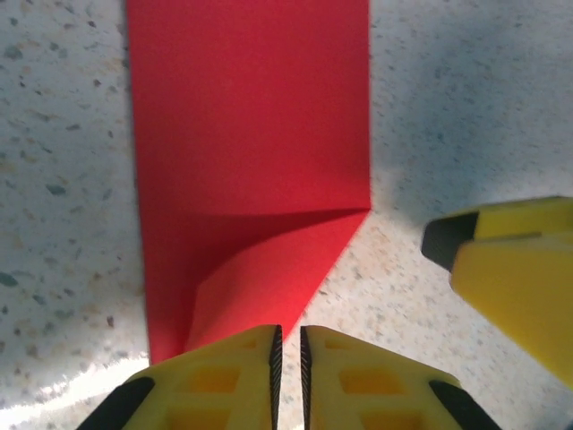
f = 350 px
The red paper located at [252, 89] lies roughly 8.5 cm from the fingertips.
